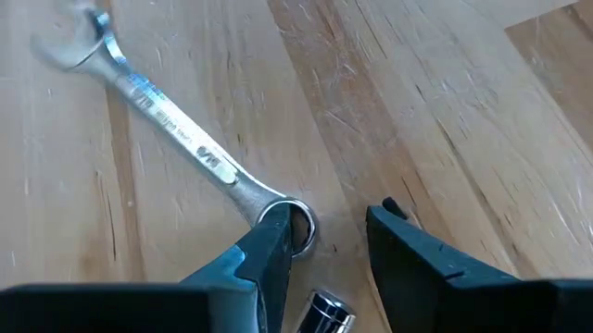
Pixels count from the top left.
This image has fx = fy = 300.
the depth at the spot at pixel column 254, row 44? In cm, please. 13 cm.
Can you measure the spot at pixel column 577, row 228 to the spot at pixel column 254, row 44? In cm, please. 13 cm.
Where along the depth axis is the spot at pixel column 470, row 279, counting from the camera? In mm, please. 57 mm.
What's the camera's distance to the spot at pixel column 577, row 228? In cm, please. 9 cm.
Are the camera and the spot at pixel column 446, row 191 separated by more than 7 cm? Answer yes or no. Yes.
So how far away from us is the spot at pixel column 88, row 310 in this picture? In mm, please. 36 mm.
